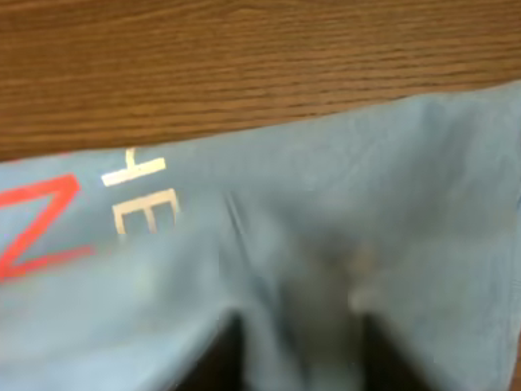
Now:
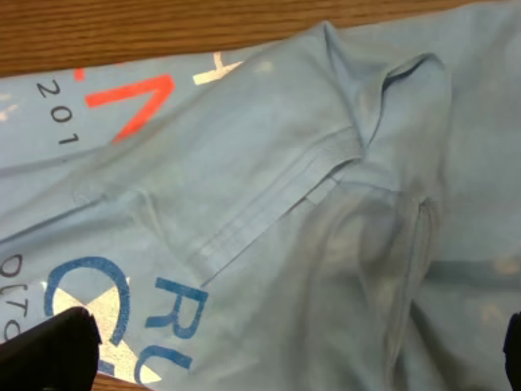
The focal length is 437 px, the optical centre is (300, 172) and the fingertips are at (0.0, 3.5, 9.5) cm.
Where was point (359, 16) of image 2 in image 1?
[294, 106]
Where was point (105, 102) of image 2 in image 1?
out of view
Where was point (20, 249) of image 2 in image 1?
out of view
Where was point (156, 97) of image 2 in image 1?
[56, 201]
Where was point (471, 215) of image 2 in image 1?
[438, 341]
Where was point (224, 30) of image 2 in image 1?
[140, 121]
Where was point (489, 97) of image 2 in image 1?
[444, 205]
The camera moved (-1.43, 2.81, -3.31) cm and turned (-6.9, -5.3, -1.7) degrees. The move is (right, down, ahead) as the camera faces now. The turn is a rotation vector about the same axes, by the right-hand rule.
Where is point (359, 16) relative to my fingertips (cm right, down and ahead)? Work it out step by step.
Same point in image 1: (294, 106)
Lens distortion: small
Corrected for the turn = (294, 106) rotated by (6.9, 5.3, 1.7) degrees = (338, 51)
Shift in y = 51 - 16 = 35 px
Pixels from centre = 51 - 172 = -121 px
Depth = (focal length * move down - pixels from centre * move ahead) / shift = (437 * 2.81 - (-121) * (-3.31)) / 35 = (1227.97 - 400.51) / 35 = 827.46 / 35 = 23.6 cm
Right of the camera = (x - centre x) * depth / focal length = (359 - 300) * 23.6 / 437 = 3.2 cm
Down from the camera = (y - centre y) * depth / focal length = (16 - 172) * 23.6 / 437 = -8.4 cm
Offset = (right, down, depth) - fingertips = (3.2, -8.4, 23.6) - (0.0, 3.5, 9.5) = (3.2, -11.9, 14.1) cm
Between the fingers? no
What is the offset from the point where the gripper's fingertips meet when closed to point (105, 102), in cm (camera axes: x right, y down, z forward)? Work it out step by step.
Same point in image 1: out of view, so can't triangulate
Estimated depth ~ 25.9 cm
Right of the camera ~ -11.7 cm
Down from the camera ~ -4.2 cm
Offset = (right, down, depth) - fingertips = (-11.7, -4.2, 25.9) - (0.0, 3.5, 9.5) = (-11.7, -7.7, 16.4) cm
Between the fingers? no
